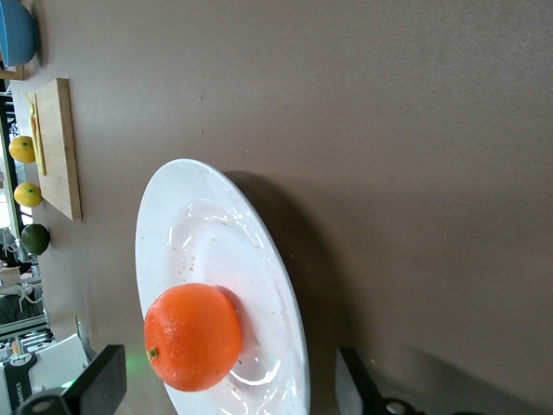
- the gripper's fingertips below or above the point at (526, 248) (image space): below
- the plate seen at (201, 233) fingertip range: 0.136 meters
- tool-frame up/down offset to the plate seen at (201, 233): 0.039 meters up
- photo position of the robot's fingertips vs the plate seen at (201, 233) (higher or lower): lower
